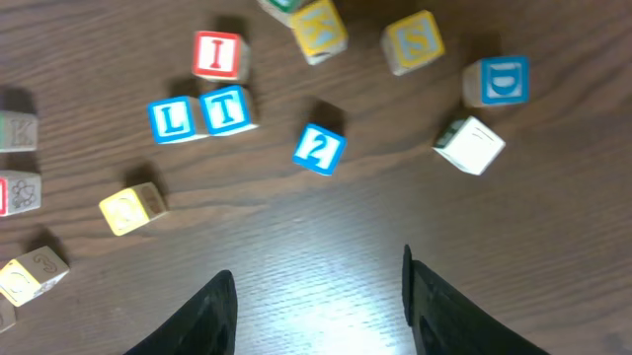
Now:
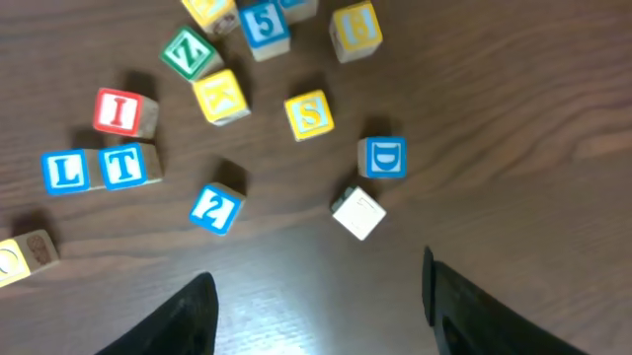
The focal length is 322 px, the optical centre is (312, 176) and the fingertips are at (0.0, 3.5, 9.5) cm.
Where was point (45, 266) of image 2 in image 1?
[158, 216]
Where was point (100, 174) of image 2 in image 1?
[203, 120]
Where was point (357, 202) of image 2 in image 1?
[473, 133]
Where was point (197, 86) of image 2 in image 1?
[294, 18]
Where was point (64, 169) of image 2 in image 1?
[170, 116]
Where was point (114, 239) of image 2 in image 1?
[216, 188]
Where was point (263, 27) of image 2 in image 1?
out of view
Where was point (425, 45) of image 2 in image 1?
out of view
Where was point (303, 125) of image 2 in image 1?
[409, 51]
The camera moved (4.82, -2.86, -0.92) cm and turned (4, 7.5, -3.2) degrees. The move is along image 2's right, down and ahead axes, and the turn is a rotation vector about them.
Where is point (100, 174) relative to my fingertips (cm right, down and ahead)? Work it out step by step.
In image 1: (203, 120)
Lens distortion: small
Corrected for the turn = (203, 120) rotated by (-4, -7.5, 3.2) degrees = (158, 133)
Disparity in x = 158 − 100 = 58 px
Pixels from centre = 158 − 312 = -154 px
Depth = (focal length × move right − pixels from centre × move ahead) / disparity = (322 × 4.82 − (-154) × (-0.92)) / 58 = (1552.04 − 141.68) / 58 = 1410.36 / 58 = 24.3 cm
Right of the camera ≈ -16.3 cm
Down from the camera ≈ -0.2 cm
Offset = (right, down, depth) − fingertips = (-16.3, -0.2, 24.3) − (0.0, 3.5, 9.5) = (-16.3, -3.7, 14.8) cm
Between the fingers? no
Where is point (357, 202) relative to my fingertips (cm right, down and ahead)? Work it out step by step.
In image 1: (473, 133)
Lens distortion: small
Corrected for the turn = (473, 133) rotated by (-4, -7.5, 3.2) degrees = (424, 165)
Disparity in x = 424 − 357 = 67 px
Pixels from centre = 424 − 312 = 112 px
Depth = (focal length × move right − pixels from centre × move ahead) / disparity = (322 × 4.82 − 112 × (-0.92)) / 67 = (1552.04 − (-103.04)) / 67 = 1655.08 / 67 = 24.7 cm
Right of the camera = (x − centre x) × depth / focal length = (357 − 312) × 24.7 / 322 = 3.5 cm
Down from the camera = (y − centre y) × depth / focal length = (202 − 176) × 24.7 / 322 = 2.0 cm
Offset = (right, down, depth) − fingertips = (3.5, 2.0, 24.7) − (0.0, 3.5, 9.5) = (3.5, -1.5, 15.2) cm
Between the fingers? no
